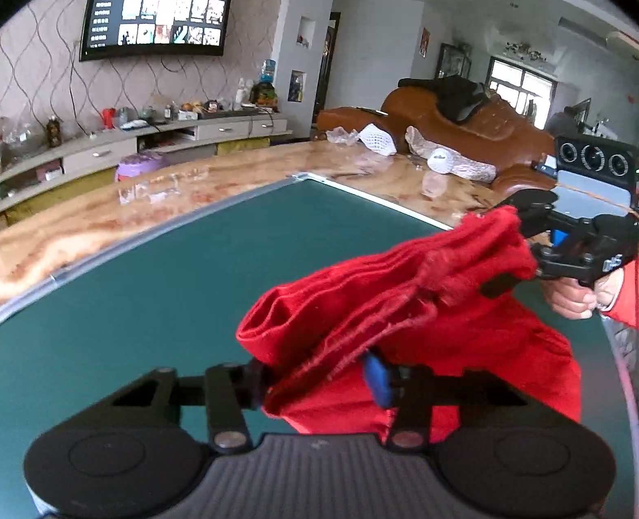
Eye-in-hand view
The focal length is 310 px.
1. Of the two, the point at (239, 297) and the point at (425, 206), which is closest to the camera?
The point at (239, 297).
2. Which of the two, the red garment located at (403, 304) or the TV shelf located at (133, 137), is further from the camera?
The TV shelf.
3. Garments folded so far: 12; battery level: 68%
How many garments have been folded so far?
So far, 12 garments have been folded.
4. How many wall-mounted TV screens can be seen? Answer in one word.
One
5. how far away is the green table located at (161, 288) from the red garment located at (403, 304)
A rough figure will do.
Approximately 20cm.
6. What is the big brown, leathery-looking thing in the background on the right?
It is a sofa.
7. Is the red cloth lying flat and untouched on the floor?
No, it is being held up by grippers over a green surface.
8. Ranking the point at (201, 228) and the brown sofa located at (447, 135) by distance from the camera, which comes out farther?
The brown sofa located at (447, 135).
